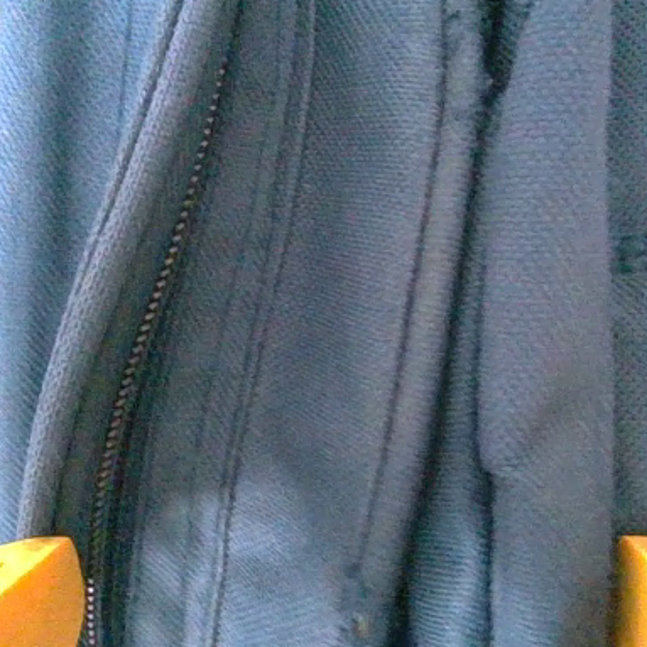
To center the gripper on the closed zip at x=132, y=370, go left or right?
Left.
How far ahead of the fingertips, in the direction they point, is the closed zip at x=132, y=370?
1.5 cm.
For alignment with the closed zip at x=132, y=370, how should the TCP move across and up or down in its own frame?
Left: 3.1 cm, up: 2.3 cm.
